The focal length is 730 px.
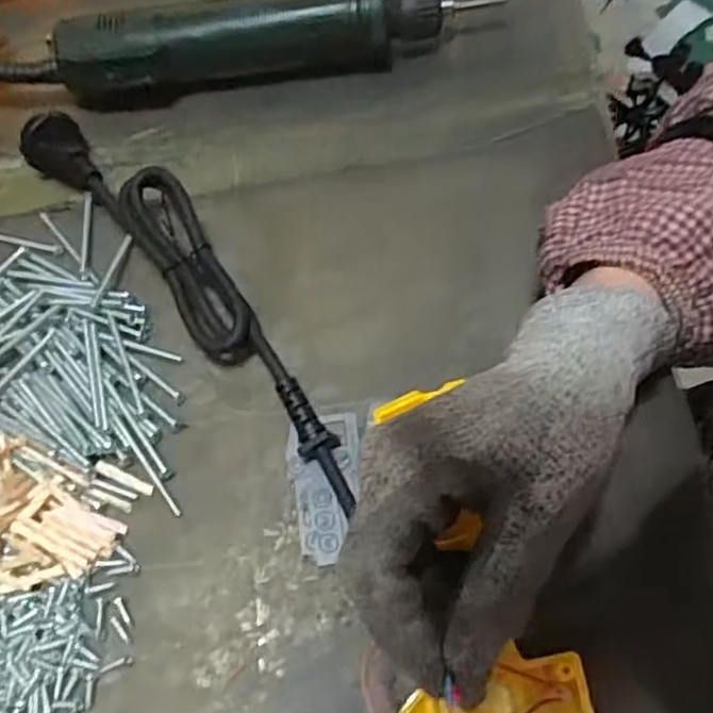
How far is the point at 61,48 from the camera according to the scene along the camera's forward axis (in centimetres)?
41.1

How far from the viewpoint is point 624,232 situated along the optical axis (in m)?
0.302

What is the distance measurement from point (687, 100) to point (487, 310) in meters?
0.131

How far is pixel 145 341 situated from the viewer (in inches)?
14.23

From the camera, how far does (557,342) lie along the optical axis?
0.894ft

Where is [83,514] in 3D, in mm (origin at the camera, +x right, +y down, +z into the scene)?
(-123, 72, 319)

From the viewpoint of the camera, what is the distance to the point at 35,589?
307 millimetres

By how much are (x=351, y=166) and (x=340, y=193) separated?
0.056ft

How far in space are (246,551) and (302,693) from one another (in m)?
0.064

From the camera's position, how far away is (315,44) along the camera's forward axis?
418 mm

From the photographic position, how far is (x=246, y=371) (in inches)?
13.90

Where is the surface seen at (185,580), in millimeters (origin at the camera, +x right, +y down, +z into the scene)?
(-76, 100, 313)

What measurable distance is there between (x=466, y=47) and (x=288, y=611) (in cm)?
32.5

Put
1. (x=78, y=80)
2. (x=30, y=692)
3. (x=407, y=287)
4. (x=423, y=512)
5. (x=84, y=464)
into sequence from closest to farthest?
1. (x=423, y=512)
2. (x=30, y=692)
3. (x=84, y=464)
4. (x=407, y=287)
5. (x=78, y=80)

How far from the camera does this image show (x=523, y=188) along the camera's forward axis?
396 millimetres

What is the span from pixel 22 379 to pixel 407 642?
0.234 meters

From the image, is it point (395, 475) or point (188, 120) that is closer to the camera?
point (395, 475)

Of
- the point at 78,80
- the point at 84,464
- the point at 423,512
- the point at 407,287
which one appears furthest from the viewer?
the point at 78,80

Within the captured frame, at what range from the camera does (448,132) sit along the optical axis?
0.409m

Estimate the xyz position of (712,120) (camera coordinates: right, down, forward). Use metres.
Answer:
(0.160, -0.105, 0.350)

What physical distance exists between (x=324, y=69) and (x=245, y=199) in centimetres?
9.1

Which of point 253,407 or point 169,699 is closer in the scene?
point 169,699

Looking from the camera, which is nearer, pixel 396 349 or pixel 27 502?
pixel 27 502
